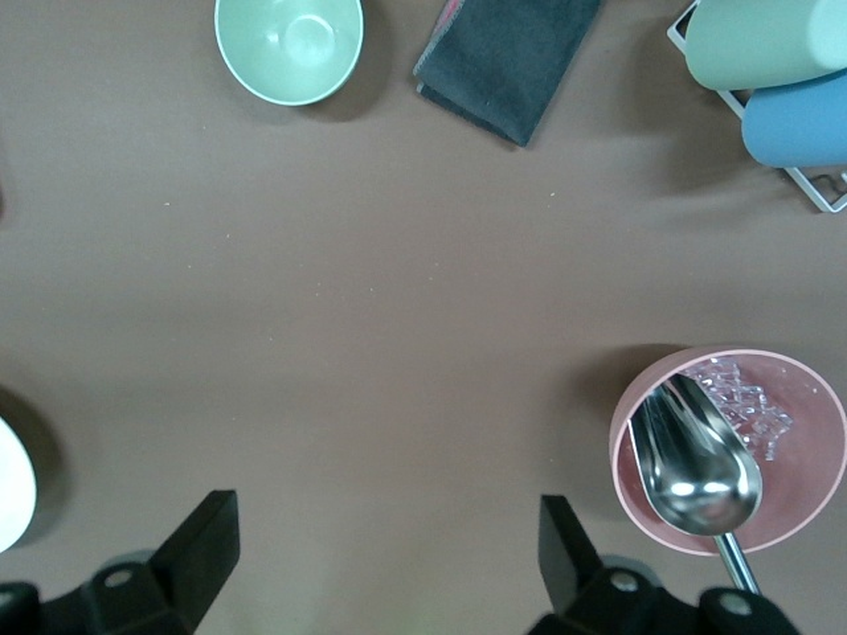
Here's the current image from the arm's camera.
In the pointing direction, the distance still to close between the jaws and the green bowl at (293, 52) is three hundred seventeen millimetres.
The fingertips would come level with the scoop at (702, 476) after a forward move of two hundred seventy-one millimetres.
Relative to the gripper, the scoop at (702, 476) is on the right.
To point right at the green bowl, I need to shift one hundred four millimetres to the left and two hundred sixty-one millimetres up.
